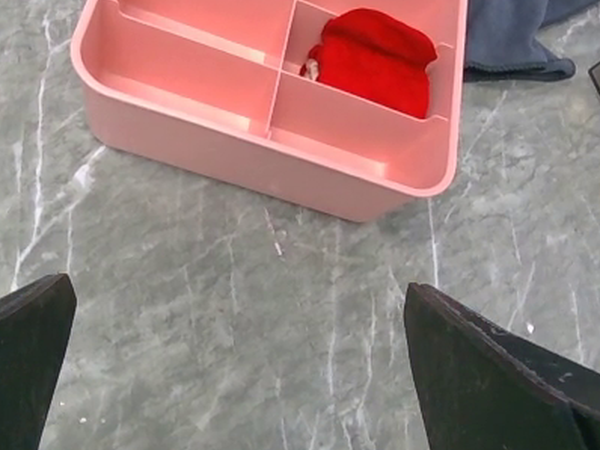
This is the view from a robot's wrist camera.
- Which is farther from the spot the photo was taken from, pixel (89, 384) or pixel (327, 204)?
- pixel (327, 204)
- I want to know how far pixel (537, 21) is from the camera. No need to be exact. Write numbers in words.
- fifty-two centimetres
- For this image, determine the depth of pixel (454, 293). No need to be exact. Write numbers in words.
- forty-four centimetres
